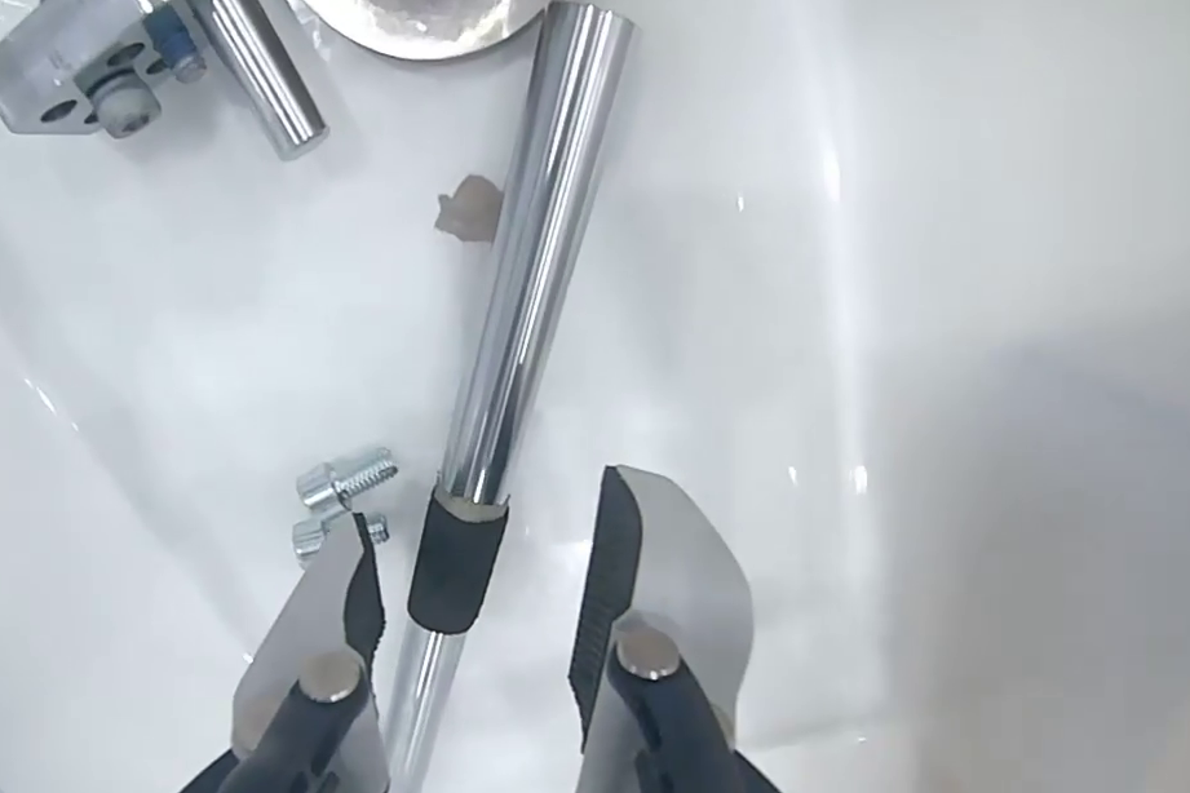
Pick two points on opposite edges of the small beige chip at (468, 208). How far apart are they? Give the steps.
Real span ≈ 1.3 cm
Endpoints: (463, 242), (475, 174)
Span in the image = √((475 − 463)² + (242 − 174)²) = 69 px
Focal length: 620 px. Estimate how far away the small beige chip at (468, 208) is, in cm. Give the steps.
Distance = focal length × real span ÷ span in the image = 620 × 1.3 ÷ 69 = 11.7 cm
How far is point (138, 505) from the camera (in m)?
0.158
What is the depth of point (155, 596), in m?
0.173
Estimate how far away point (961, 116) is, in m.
0.109
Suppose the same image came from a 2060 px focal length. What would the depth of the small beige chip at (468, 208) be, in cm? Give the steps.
Distance = focal length × real span ÷ span in the image = 2060 × 1.3 ÷ 69 = 38.8 cm
